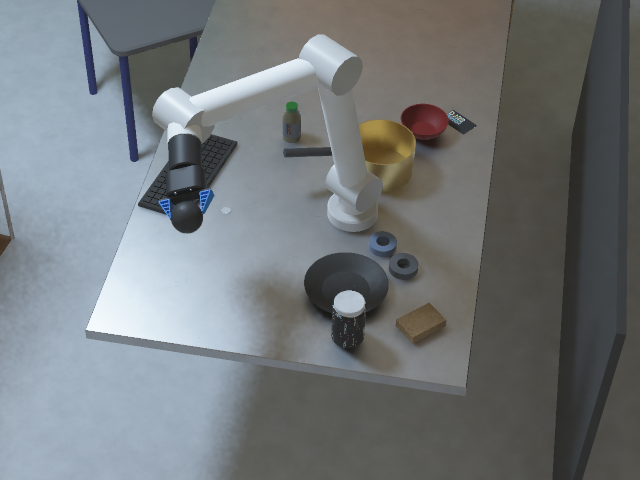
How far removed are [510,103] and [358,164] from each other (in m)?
1.63

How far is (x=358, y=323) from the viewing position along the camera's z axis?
2789 millimetres

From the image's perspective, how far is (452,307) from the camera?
2939 mm

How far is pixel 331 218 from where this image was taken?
310.2cm

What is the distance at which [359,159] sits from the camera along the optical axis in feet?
9.68

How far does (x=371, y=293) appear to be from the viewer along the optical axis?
9.695 ft

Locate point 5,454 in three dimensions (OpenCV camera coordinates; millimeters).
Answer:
(-834, 569, 3405)

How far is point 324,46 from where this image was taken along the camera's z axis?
8.826ft

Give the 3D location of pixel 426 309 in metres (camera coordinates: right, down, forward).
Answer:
(0.241, 0.157, 2.903)

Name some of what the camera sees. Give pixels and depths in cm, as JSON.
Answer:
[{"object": "bottle", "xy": [291, 123], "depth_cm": 326.8}]

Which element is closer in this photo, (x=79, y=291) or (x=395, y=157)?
(x=395, y=157)

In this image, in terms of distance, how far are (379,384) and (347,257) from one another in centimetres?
69.4

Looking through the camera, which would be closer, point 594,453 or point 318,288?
point 318,288

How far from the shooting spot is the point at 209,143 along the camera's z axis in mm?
3283

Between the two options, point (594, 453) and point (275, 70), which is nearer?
point (275, 70)

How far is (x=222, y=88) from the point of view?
9.001ft

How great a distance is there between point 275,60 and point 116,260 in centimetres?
84.2

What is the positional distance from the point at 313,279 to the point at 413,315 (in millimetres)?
252
